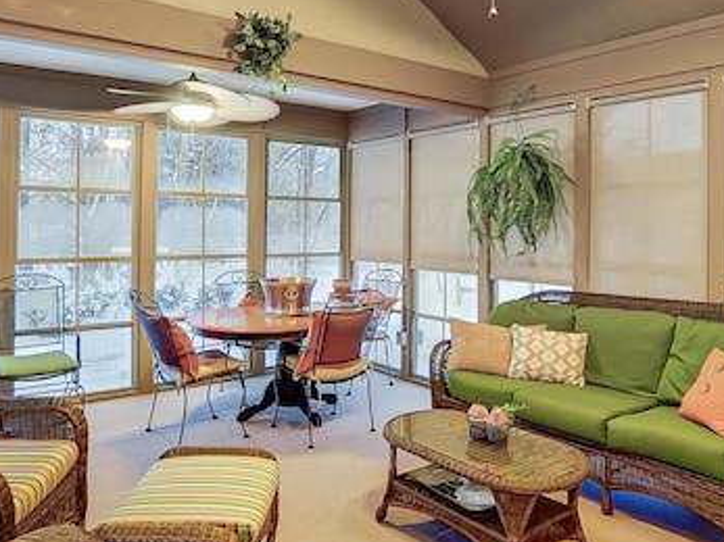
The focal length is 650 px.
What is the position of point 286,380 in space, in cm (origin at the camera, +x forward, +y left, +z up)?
(489, 55, -79)

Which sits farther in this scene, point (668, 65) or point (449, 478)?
point (668, 65)

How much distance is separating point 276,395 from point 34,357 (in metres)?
1.68

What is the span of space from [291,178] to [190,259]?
1315 millimetres

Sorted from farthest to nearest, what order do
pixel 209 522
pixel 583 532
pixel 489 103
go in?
pixel 489 103, pixel 583 532, pixel 209 522

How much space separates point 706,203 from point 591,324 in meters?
0.98

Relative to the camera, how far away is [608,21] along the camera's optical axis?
3.93 metres

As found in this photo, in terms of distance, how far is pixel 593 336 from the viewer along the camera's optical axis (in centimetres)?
395

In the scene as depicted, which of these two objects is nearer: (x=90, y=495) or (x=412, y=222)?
(x=90, y=495)

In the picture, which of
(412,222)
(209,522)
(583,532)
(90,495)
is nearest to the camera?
(209,522)

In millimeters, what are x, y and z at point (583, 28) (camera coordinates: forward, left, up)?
(4074, -1458, 1603)

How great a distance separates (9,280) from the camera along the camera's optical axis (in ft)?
16.5

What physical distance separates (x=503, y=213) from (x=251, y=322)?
1903 mm

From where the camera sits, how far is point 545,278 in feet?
15.4

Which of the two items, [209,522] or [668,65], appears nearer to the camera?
[209,522]

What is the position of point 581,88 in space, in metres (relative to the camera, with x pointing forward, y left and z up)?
(4.29, -1.51, 1.26)

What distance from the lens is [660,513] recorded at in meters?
3.30

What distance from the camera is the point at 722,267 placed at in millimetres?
3636

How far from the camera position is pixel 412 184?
5.95 metres

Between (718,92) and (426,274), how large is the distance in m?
2.97

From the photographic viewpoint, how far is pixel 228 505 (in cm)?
232

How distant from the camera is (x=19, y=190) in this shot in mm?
5038

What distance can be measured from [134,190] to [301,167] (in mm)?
1709
